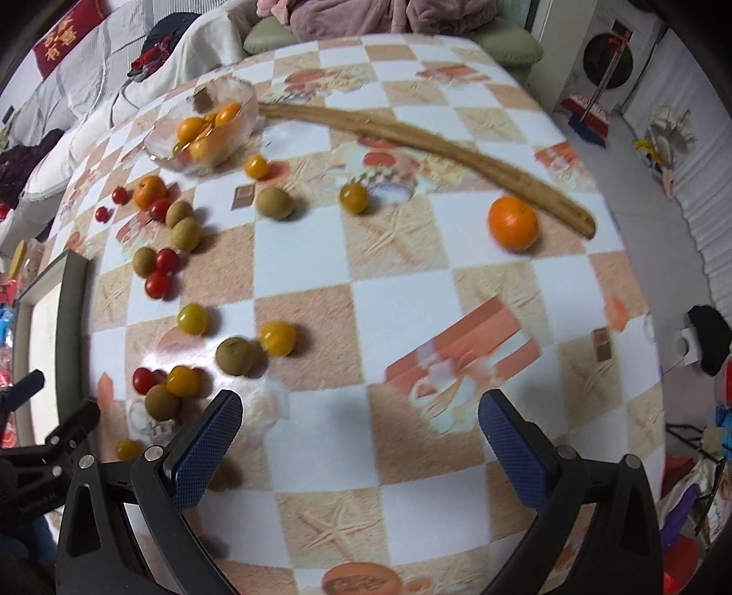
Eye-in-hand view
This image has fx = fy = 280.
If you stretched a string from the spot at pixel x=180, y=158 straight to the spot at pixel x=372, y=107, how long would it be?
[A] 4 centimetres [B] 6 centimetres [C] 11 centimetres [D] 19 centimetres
D
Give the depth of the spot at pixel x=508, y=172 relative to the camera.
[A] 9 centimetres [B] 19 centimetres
B
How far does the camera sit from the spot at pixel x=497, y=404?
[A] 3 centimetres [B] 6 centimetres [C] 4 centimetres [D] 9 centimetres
D
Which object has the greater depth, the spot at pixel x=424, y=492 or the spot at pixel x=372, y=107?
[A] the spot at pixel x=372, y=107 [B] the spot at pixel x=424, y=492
A
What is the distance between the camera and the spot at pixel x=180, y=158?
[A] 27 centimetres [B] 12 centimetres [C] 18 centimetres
C
